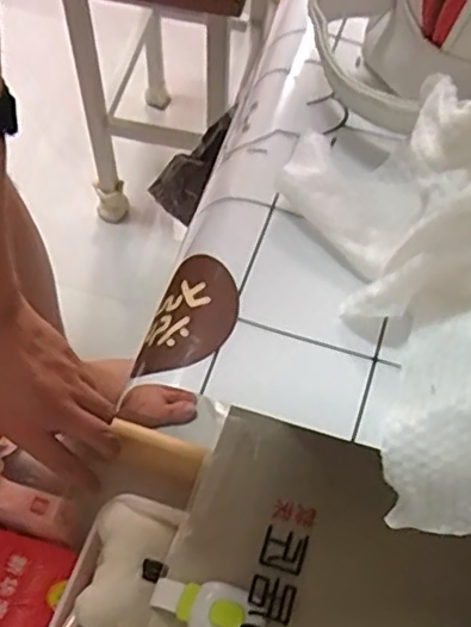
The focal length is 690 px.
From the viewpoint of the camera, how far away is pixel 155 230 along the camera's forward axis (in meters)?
1.359

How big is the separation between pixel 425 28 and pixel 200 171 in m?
0.217

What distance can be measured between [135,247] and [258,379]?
44.96 inches

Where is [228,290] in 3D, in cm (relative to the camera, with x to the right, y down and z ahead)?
(-0.3, -0.7, 23.4)

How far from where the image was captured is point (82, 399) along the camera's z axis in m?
0.513

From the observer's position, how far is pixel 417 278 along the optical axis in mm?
215

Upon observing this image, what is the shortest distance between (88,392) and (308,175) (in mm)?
325

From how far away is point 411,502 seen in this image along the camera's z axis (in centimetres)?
20.8

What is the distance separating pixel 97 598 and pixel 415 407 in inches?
14.55

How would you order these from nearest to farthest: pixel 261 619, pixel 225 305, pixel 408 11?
pixel 225 305 < pixel 408 11 < pixel 261 619

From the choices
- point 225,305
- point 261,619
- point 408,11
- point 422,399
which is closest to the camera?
point 422,399

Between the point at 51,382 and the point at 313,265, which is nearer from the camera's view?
the point at 313,265

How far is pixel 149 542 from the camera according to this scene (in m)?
0.516

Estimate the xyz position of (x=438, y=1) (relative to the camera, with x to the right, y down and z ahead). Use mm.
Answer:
(66, -101, 241)

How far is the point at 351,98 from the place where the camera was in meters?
0.264

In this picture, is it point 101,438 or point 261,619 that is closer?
point 261,619

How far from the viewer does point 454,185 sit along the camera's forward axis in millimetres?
205

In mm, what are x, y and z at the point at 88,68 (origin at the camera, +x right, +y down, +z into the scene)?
(-201, -330, 975)

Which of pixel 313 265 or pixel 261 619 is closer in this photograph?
pixel 313 265

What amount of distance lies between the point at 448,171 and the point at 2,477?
17.88 inches

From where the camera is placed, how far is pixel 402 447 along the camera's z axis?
0.202 meters

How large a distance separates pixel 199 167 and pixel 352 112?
18.8 centimetres

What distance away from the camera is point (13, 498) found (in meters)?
0.532
